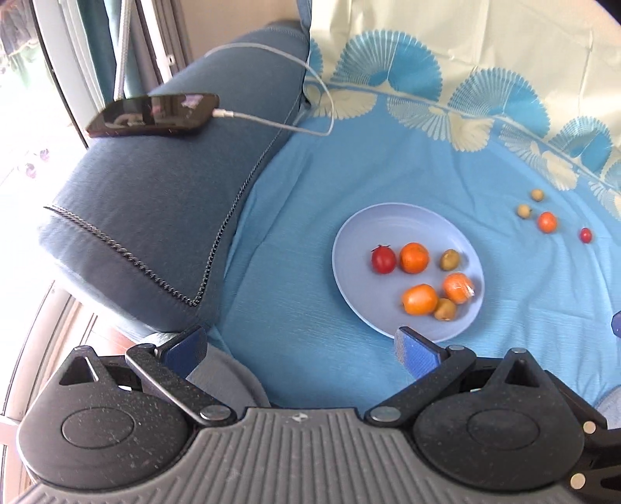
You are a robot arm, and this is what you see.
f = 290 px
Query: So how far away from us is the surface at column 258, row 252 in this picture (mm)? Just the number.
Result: 361
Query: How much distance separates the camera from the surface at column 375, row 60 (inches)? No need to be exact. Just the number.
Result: 21
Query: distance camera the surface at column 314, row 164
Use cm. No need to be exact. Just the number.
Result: 45
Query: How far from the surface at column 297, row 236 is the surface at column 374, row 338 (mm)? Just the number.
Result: 162
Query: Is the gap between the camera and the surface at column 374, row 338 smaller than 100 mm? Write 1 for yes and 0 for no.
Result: 0
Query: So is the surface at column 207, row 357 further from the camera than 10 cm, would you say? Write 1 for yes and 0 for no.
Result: 1
